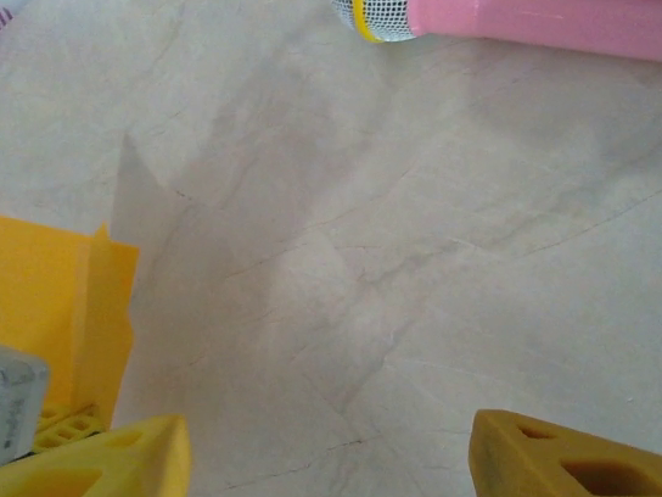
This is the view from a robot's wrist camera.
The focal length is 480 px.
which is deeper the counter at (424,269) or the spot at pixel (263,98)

That would be the spot at pixel (263,98).

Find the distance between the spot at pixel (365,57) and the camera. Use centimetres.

That's 26.3 cm.

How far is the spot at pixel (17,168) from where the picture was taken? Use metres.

Roughly 0.451 m from the viewpoint.

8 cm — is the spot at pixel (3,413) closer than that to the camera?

No

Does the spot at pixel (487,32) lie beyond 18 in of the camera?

No

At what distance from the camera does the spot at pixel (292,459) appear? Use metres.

It's about 0.265 m away.

